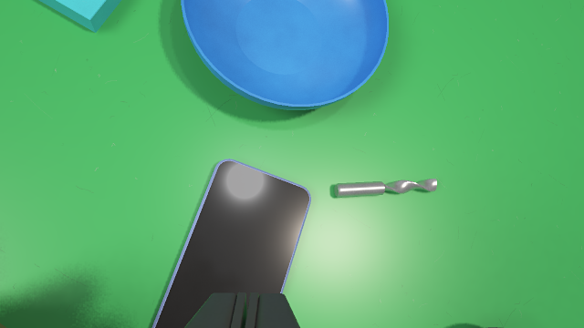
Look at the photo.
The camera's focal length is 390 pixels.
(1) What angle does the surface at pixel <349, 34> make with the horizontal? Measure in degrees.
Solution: 29°
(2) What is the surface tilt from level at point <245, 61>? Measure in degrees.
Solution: 21°
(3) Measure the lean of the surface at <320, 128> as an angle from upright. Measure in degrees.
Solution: 90°
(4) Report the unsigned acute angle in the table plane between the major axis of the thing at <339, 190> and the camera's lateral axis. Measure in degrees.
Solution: 5°
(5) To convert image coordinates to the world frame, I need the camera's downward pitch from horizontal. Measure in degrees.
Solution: 71°
